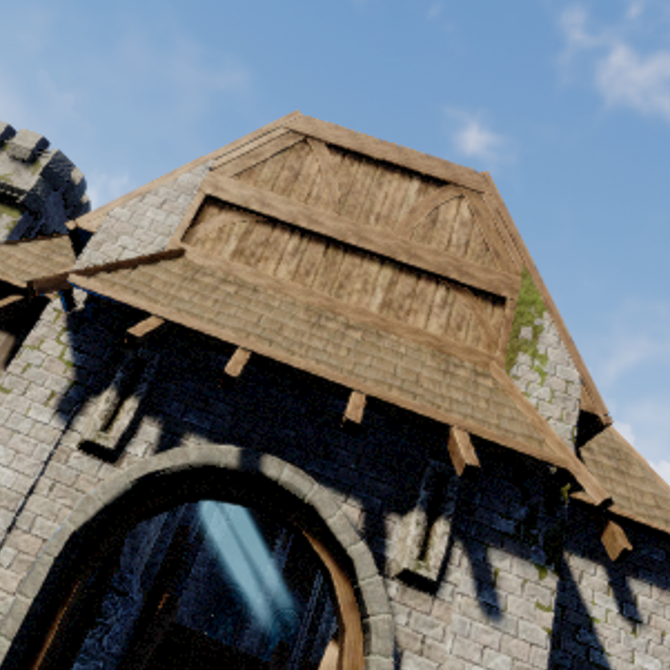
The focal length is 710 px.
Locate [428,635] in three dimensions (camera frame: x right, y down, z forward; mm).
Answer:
(873, 2886, 7577)

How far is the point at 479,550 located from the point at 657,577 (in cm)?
479

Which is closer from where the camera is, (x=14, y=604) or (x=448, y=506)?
(x=14, y=604)

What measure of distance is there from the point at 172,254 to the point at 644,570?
825cm

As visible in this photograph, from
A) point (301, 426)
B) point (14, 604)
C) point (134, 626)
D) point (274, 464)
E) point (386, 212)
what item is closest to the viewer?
point (14, 604)

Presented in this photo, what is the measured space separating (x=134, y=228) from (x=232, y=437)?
308 cm

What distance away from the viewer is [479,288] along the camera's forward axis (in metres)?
9.50

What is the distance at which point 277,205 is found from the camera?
959 cm

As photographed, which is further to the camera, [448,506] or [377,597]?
[448,506]

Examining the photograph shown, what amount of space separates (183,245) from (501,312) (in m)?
4.22

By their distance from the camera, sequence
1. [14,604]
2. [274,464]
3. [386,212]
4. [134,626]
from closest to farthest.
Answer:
[14,604] < [274,464] < [386,212] < [134,626]

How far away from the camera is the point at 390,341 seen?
8808 millimetres

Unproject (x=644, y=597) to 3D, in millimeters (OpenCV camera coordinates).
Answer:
(4344, 3637, 11225)

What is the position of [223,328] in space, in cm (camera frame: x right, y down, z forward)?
(-126, -11, 792)

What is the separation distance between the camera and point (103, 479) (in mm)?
7670

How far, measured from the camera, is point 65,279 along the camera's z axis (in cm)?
770

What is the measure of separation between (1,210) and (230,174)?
104ft

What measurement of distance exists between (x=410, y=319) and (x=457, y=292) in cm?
78

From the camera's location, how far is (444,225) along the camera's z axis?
1000cm

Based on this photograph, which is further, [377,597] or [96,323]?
[96,323]

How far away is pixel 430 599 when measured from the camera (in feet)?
25.4

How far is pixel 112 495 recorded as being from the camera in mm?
7384

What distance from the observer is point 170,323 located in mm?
7909
